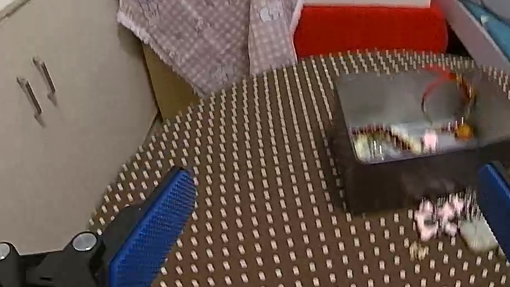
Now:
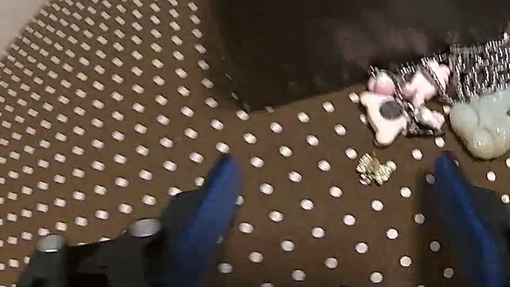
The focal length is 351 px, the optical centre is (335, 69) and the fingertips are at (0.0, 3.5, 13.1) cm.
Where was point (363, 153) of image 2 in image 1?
[413, 243]
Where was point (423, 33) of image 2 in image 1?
[451, 181]
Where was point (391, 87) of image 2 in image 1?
[431, 209]
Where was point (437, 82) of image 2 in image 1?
[456, 209]
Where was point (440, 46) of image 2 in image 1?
[460, 187]
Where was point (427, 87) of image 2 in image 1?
[450, 212]
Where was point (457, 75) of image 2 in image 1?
[467, 205]
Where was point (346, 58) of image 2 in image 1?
[408, 192]
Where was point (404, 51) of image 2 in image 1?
[440, 190]
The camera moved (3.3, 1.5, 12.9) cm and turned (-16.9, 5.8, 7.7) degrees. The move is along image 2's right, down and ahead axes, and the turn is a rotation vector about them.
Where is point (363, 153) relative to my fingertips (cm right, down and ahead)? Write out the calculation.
In image 1: (413, 243)
Lens distortion: too large to triangulate
Depth ≈ 13.5 cm
Right of the camera = (x - centre x) · depth / focal length = (363 - 335) · 13.5 / 351 = 1.1 cm
Down from the camera = (y - centre y) · depth / focal length = (153 - 69) · 13.5 / 351 = 3.2 cm
From the fingertips = (right, down, depth) - fingertips = (1.1, 3.2, 13.5) - (0.0, 3.5, 13.1) = (1.1, -0.3, 0.4) cm
If I closed now, would that point be between the fingertips? yes
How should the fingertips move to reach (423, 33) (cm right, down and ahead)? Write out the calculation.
In image 1: (451, 181)
Lens distortion: too large to triangulate
Depth ≈ 14.4 cm
Right of the camera = (x - centre x) · depth / focal length = (423 - 335) · 14.4 / 351 = 3.6 cm
Down from the camera = (y - centre y) · depth / focal length = (33 - 69) · 14.4 / 351 = -1.5 cm
From the fingertips = (right, down, depth) - fingertips = (3.6, -1.5, 14.4) - (0.0, 3.5, 13.1) = (3.6, -5.0, 1.3) cm
If I closed now, would that point be between the fingertips? no
